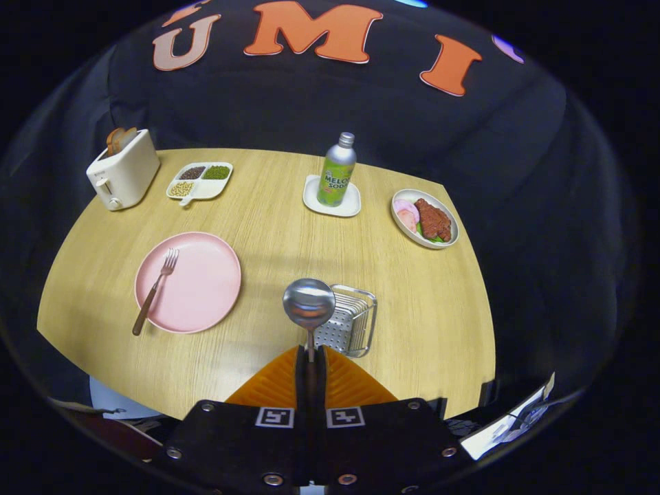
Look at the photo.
<question>which is nearer, the soda bottle @ (336, 170) or the pink plate @ (196, 283)</question>
<answer>The pink plate</answer>
<question>For this image, determine the depth of the fork @ (155, 291). [millimeters]</question>
<answer>275mm</answer>
<question>Estimate how far from the lens pixel (186, 263) is. [millimeters]</question>
<answer>342mm</answer>
<question>What's nearer the camera in this picture, the table @ (278, 227) or pixel (170, 287)?</question>
<answer>Pixel (170, 287)</answer>
<question>Depth to pixel (211, 357), please. [millimeters]</question>
<answer>266mm</answer>
<question>What distance separates the soda bottle @ (336, 170) from pixel (170, 287) in millimeters?</question>
<answer>387mm</answer>
